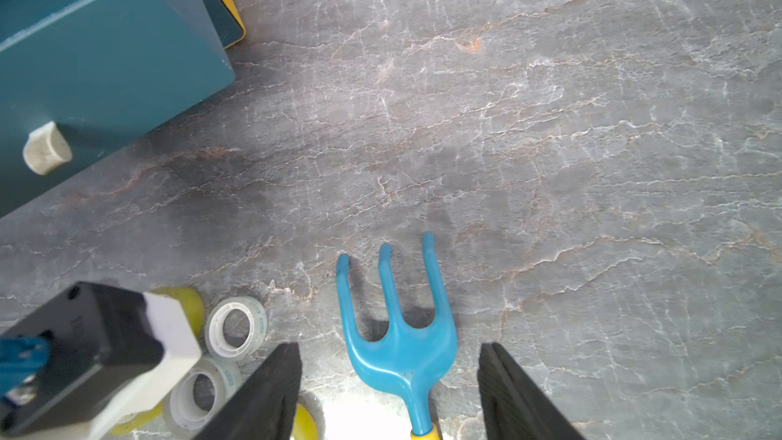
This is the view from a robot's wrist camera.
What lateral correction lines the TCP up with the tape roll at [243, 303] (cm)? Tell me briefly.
10.7 cm left.
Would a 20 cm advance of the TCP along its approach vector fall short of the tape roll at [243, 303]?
no
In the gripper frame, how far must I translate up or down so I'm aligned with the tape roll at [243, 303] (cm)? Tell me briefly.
Shift 7.5 cm down.
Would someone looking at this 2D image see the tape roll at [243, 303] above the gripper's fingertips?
Yes.
